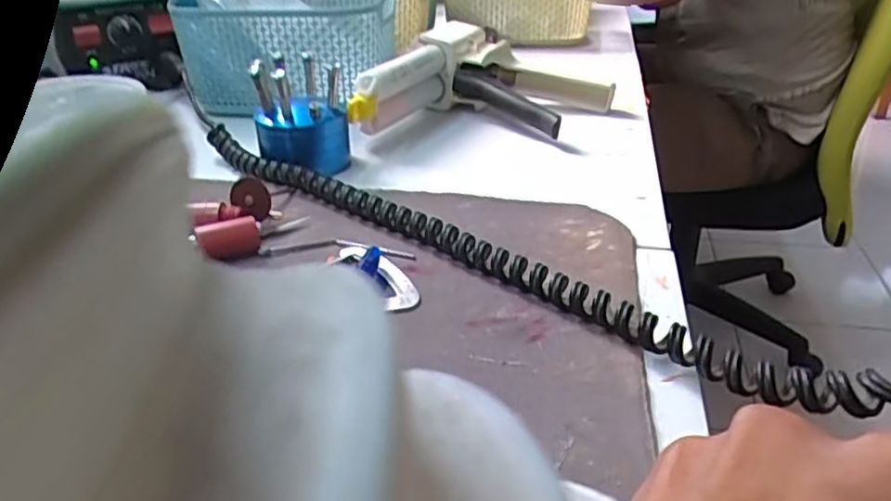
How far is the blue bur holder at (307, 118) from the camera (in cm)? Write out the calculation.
Opposite edges: (303, 52), (302, 167)
Real span ≈ 7.4 cm
Span in pixels = √((303 - 302)² + (167 - 52)²) = 115 px
Focal length ≈ 700 px
Distance from the camera = focal length · real span / span in pixels = 700 · 7.4 / 115 = 45.0 cm
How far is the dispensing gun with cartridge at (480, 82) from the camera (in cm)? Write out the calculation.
Opposite edges: (354, 82), (615, 87)
Real span ≈ 19.4 cm
Span in pixels = √((615 - 354)² + (87 - 82)²) = 261 px
Distance from the camera = focal length · real span / span in pixels = 700 · 19.4 / 261 = 52.0 cm
